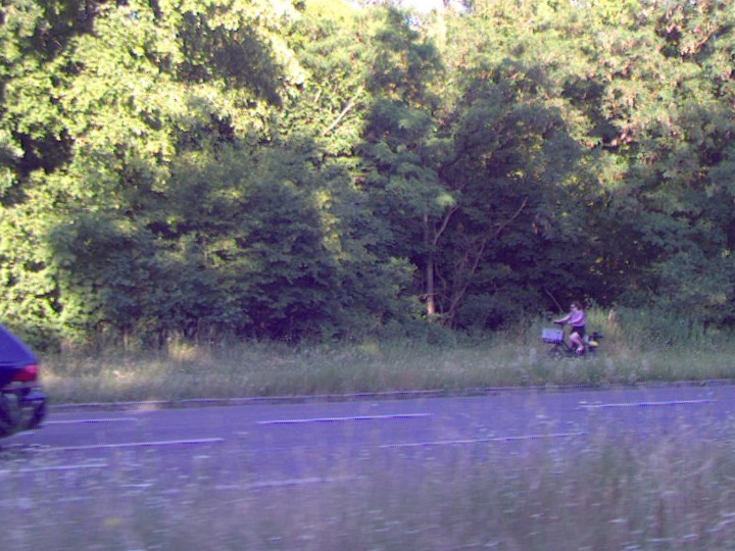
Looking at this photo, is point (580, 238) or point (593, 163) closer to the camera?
point (593, 163)

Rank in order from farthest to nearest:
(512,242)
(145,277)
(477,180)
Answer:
1. (477,180)
2. (512,242)
3. (145,277)

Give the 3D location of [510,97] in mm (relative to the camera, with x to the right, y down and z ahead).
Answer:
(4904, -5938, 35055)

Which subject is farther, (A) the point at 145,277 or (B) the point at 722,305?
(B) the point at 722,305

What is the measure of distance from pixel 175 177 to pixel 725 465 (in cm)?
1910

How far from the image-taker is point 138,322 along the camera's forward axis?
2292 cm

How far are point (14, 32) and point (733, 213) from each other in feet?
84.7

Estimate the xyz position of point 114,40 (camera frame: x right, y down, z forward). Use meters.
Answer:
(-6.57, -5.86, 25.74)

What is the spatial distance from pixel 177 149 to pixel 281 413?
1446 centimetres

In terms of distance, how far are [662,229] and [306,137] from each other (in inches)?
482

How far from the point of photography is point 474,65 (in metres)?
40.3

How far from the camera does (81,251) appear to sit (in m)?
22.0

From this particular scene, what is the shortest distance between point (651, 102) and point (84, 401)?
90.8ft

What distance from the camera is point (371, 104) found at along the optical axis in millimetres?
33131

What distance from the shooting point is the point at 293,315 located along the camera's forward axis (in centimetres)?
2587

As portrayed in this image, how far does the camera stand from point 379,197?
3145 centimetres

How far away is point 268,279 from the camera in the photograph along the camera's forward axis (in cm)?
2525

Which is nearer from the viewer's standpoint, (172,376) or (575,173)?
(172,376)

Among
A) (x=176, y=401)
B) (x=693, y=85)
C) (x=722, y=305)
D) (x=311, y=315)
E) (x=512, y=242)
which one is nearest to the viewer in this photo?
(x=176, y=401)

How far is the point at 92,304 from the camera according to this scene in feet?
72.8

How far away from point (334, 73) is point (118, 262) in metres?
13.2

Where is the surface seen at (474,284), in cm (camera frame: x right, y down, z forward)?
(430, 33, 4143)

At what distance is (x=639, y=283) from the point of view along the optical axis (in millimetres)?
36848
